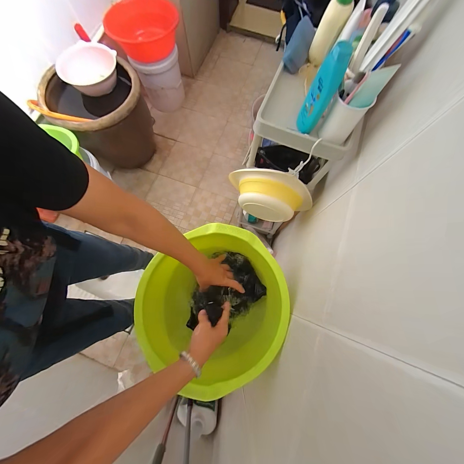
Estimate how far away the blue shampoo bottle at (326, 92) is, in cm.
39.2
